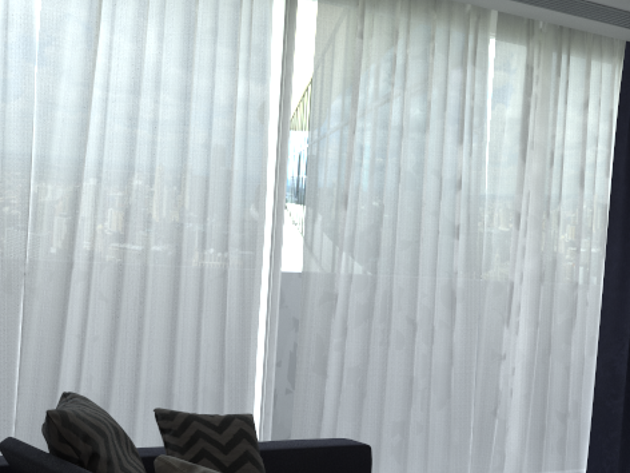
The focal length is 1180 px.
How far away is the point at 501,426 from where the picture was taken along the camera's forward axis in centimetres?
614

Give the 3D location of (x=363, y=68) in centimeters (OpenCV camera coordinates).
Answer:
(23, -79, 556)

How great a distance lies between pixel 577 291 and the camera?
20.9 feet

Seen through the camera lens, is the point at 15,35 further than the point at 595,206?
No

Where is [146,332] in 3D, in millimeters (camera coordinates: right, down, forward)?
(-717, 406, 5023)

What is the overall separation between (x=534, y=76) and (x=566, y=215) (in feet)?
2.57

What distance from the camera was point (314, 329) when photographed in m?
5.46

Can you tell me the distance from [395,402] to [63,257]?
6.12ft

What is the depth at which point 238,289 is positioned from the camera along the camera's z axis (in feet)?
17.2

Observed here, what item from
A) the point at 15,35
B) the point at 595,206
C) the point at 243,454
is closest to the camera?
the point at 243,454

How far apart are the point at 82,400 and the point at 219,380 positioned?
4.00 feet

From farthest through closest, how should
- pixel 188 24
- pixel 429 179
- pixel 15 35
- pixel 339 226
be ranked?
pixel 429 179
pixel 339 226
pixel 188 24
pixel 15 35

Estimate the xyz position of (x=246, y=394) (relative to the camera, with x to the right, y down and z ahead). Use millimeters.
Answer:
(-308, 710, 5292)

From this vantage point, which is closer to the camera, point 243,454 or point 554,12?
point 243,454

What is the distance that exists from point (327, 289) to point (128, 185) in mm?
1097

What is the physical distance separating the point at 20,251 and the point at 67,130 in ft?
1.74

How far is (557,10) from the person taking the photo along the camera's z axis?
19.1 feet

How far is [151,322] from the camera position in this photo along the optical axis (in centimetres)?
506

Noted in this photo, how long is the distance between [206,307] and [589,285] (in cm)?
241

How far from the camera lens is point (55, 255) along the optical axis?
4.77m

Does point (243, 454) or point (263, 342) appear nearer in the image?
point (243, 454)

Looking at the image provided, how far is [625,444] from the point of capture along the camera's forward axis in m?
6.72

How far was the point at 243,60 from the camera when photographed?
5.23 meters
